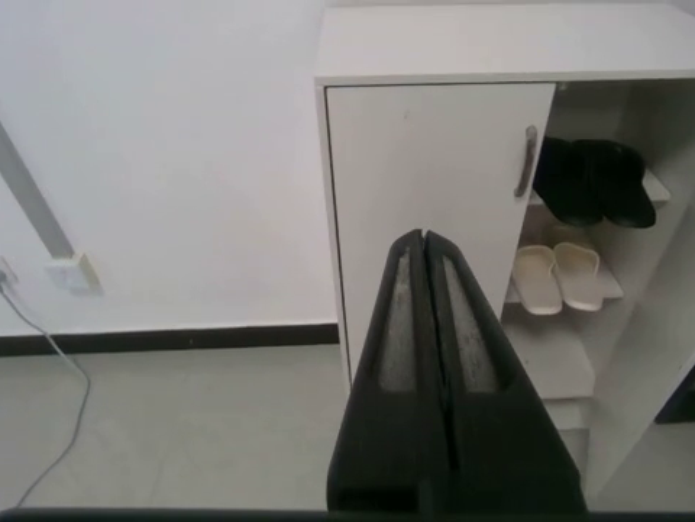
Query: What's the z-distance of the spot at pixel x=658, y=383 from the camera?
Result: ~0.703 m
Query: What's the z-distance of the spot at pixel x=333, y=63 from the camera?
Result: ~0.482 m
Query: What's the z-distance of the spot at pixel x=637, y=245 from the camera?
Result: ~0.729 m
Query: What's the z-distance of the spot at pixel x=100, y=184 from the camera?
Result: ~0.868 m
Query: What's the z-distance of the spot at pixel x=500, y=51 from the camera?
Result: ~0.504 m
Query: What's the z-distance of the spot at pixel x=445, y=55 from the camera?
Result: ~0.498 m
